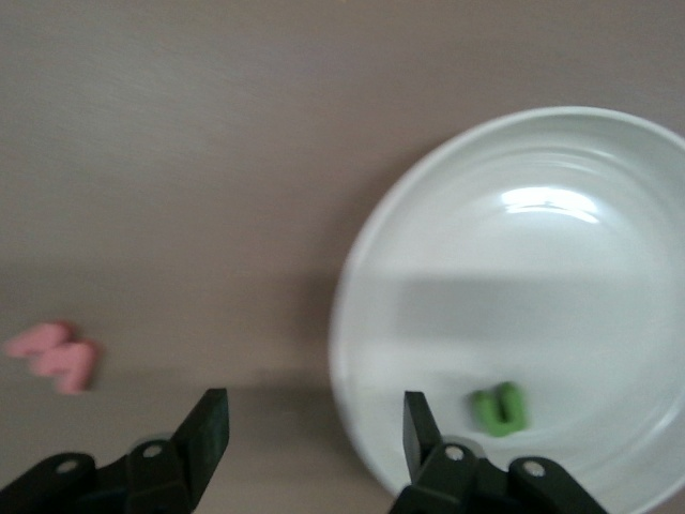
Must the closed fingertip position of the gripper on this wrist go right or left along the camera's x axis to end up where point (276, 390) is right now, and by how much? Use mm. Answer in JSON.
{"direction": "left", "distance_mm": 23}

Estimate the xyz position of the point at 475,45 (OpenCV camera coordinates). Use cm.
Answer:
(6.0, -9.8, 18.9)

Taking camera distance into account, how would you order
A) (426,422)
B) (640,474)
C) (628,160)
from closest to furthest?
(426,422) < (628,160) < (640,474)

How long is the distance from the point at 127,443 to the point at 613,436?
0.806 ft

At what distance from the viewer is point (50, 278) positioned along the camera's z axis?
190mm

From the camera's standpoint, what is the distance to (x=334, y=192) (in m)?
0.193

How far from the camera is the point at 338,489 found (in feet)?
0.697

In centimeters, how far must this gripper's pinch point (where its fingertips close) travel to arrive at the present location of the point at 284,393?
4.5

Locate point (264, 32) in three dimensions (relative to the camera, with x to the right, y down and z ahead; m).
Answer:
(-0.036, -0.101, 0.183)

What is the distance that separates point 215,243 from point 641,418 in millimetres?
229

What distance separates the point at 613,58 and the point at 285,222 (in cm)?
17.3

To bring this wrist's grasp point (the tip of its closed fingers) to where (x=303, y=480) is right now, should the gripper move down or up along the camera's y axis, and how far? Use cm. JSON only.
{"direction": "down", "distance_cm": 5.4}

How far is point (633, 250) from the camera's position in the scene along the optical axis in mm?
197

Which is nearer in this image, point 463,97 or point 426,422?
point 426,422

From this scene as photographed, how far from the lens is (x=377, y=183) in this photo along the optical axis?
19.4 cm

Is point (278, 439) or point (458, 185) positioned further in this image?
point (278, 439)

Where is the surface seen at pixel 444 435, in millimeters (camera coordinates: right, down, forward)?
(50, 89, 208)

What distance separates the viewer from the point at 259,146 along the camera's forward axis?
0.620 ft

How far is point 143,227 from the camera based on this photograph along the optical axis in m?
0.190

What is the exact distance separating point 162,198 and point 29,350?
3.76 inches

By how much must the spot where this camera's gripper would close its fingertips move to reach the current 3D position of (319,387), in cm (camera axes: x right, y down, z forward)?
(-0.2, 0.4, 4.1)

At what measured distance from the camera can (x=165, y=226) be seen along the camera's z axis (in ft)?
0.626

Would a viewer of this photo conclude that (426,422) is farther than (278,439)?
No

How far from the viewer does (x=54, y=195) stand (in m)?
0.186

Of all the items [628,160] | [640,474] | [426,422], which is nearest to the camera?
[426,422]

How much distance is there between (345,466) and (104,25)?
23.5 cm

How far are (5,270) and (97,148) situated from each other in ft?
0.233
